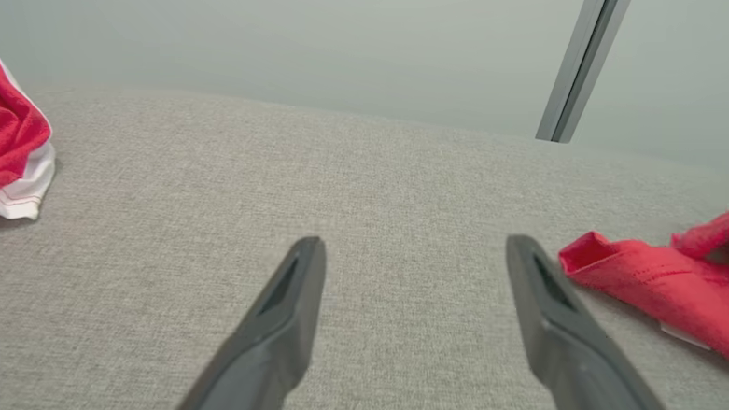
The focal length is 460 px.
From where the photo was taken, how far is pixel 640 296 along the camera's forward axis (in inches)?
8.33

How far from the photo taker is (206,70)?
2.123ft

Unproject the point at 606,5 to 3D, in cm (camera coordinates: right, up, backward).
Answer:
(32.7, 27.3, -57.8)

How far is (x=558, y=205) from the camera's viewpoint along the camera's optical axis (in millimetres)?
300

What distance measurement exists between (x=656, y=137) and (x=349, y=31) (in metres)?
0.51

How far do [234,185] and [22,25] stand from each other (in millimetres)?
541

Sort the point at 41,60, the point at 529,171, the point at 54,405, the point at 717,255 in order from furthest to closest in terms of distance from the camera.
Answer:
the point at 41,60 → the point at 529,171 → the point at 717,255 → the point at 54,405

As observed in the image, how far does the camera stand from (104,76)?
0.66 meters

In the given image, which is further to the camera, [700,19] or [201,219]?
[700,19]

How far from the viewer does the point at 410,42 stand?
2.001 feet

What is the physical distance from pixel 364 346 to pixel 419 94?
51.0 cm

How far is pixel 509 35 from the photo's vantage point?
23.52 inches

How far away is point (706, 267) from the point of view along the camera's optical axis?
0.22 meters

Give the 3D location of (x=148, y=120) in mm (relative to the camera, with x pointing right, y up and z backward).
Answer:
(-158, 62, -357)

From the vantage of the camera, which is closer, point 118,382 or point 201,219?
point 118,382

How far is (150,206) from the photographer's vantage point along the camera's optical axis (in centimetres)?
26.4

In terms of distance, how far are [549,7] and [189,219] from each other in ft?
1.76

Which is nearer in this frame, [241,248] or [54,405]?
[54,405]

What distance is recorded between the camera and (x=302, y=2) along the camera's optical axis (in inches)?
23.18

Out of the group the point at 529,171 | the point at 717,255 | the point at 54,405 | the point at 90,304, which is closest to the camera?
the point at 54,405

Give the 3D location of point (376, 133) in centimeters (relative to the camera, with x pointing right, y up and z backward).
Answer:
(1.0, 6.0, -38.1)

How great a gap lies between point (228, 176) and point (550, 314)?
0.814 feet

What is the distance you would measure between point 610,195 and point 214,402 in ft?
1.08
